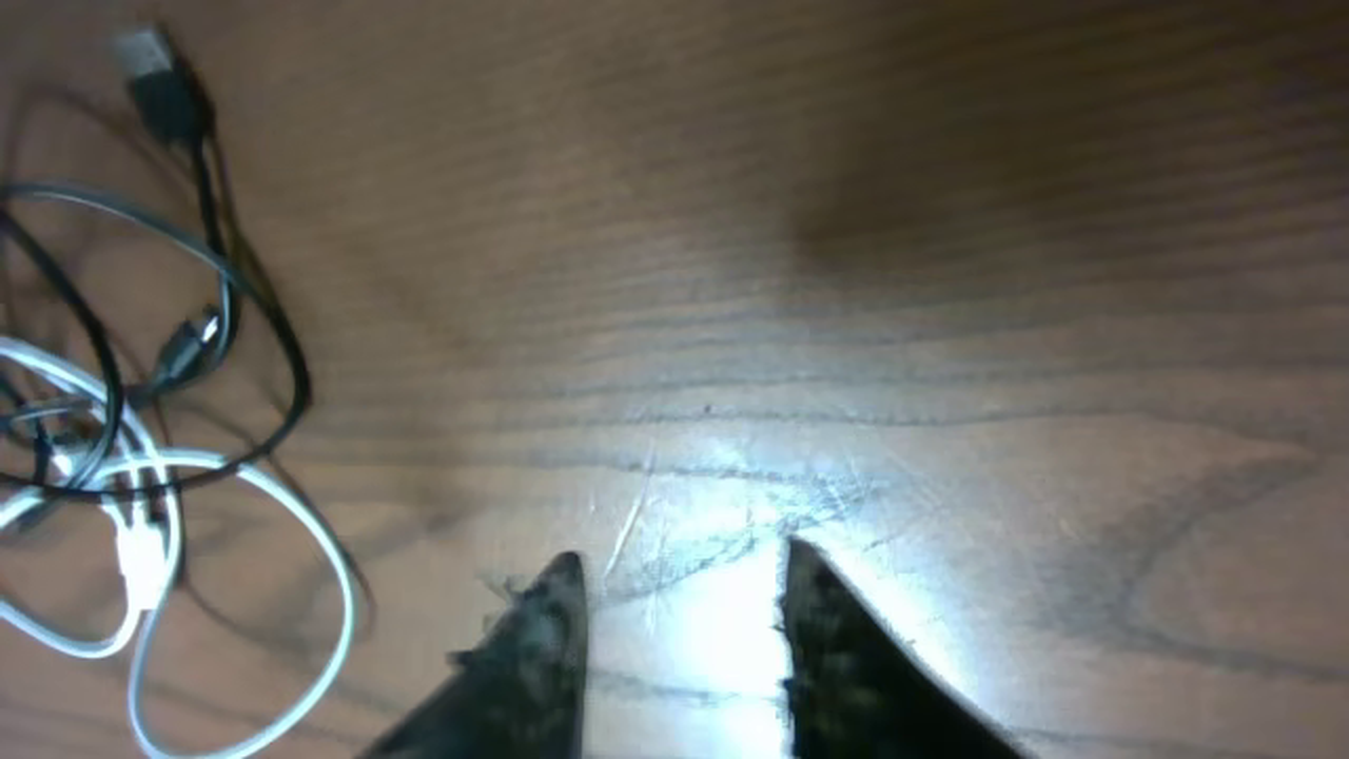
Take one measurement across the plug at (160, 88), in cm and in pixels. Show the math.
Physical size ≈ 1.7 cm
Opposite edges: (135, 101), (192, 73)
Apparent size = sqrt((192 - 135)^2 + (101 - 73)^2) = 64 px
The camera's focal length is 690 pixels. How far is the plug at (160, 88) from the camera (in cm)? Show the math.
Depth = focal length * physical size / apparent size = 690 * 1.7 / 64 = 18.3 cm
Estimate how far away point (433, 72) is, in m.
0.169
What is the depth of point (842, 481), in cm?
16.2
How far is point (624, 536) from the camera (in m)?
0.180
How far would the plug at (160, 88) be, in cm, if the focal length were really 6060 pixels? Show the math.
Depth = focal length * physical size / apparent size = 6060 * 1.7 / 64 = 161.0 cm
